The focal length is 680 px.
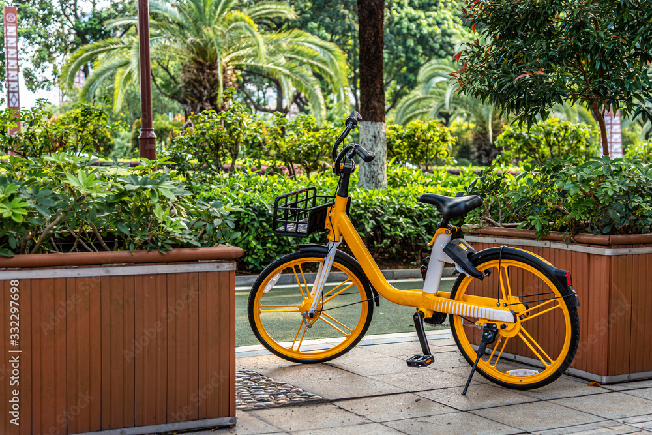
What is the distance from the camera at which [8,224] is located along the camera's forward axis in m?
3.35

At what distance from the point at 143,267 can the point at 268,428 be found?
3.55 feet

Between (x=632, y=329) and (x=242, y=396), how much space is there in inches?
99.5

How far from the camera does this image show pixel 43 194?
337 centimetres

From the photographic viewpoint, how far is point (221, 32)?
20.9 meters

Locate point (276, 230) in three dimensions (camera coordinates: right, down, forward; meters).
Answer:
(-0.34, 0.09, 4.64)

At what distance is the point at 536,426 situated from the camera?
3.66 m

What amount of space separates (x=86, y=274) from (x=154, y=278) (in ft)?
1.10

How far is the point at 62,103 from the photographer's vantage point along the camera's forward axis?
141ft

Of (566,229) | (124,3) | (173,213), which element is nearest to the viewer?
(173,213)

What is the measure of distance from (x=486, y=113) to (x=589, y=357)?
24.4 metres

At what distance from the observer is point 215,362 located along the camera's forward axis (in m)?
3.60

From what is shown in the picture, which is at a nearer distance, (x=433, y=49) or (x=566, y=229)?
(x=566, y=229)

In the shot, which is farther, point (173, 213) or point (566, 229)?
point (566, 229)

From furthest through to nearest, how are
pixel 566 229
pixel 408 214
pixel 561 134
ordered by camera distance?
pixel 561 134
pixel 408 214
pixel 566 229

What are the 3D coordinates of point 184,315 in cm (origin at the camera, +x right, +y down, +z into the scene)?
(-74, 51, 355)

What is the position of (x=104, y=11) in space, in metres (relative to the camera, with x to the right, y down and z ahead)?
(-11.07, -10.30, 33.97)

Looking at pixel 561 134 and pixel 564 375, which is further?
pixel 561 134

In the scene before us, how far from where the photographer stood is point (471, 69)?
19.2ft

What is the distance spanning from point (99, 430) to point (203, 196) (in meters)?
6.08

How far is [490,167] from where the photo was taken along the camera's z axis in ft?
17.4

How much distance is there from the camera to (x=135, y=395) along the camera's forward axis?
3473mm

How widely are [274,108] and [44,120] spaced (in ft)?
97.0
